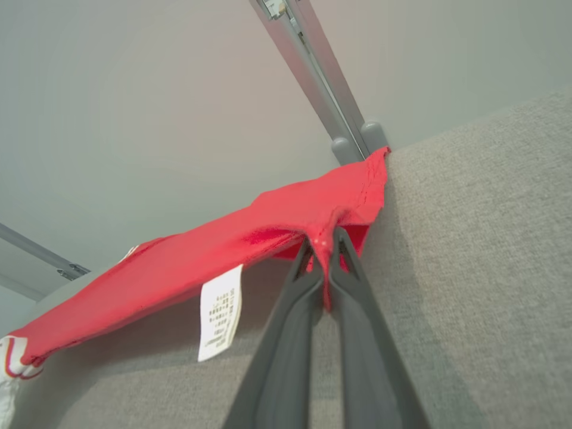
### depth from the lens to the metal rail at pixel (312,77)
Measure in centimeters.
50.3 cm

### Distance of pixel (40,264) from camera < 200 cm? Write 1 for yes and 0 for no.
1

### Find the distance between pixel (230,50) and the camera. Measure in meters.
0.490 m

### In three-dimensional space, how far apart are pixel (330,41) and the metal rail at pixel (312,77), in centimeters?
6.4 cm

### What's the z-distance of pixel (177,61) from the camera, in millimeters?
512 mm

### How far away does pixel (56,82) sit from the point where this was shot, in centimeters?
56.7 cm

